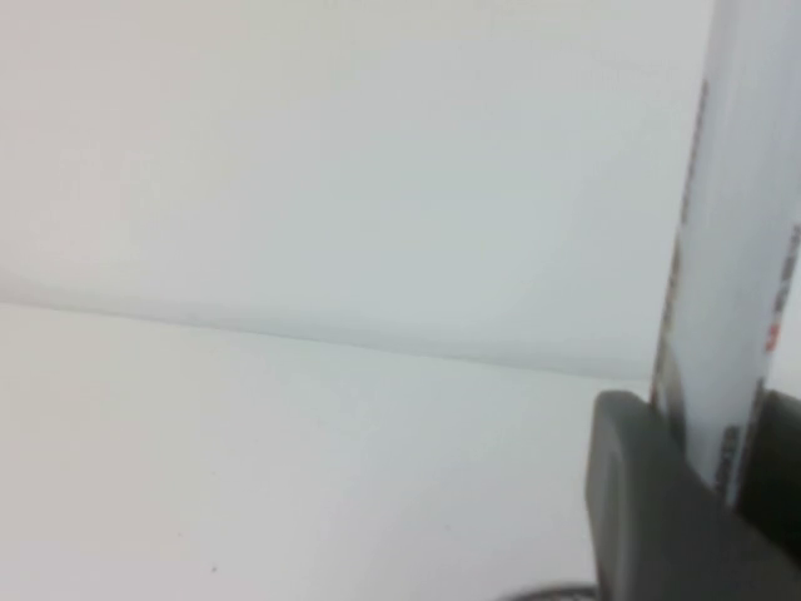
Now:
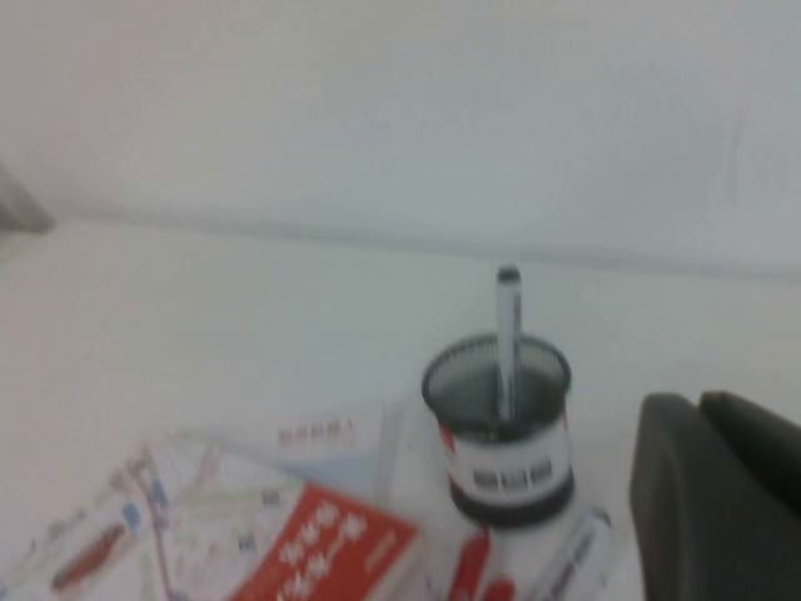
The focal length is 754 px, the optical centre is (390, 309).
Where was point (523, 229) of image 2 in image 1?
[570, 327]
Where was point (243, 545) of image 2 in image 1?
out of view
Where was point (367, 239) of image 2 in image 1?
[343, 339]
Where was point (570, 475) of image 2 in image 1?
out of view
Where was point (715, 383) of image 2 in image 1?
out of view
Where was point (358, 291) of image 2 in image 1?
[327, 416]
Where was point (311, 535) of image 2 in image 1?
out of view
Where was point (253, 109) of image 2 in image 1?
[183, 159]
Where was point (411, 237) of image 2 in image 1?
[404, 336]
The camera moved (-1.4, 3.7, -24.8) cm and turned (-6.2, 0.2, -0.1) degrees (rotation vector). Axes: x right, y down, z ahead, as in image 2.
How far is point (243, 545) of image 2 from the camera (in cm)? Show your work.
In image 1: out of view, so can't triangulate
Depth by eye ~ 51.7 cm
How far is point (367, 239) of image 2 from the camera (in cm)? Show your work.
In image 1: (343, 339)
Lens distortion: small
Corrected for the turn = (343, 339) rotated by (6.2, -0.2, 0.1) degrees = (340, 257)
Disparity in x = 340 - 367 = -27 px
Pixels from centre = 340 - 390 = -50 px
Depth = (focal length * move right - pixels from centre * move ahead) / disparity = (754 * (-1.4) - (-50) * (-24.8)) / (-27) = (-1055.6 - 1240) / (-27) = -2295.6 / (-27) = 85.0 cm
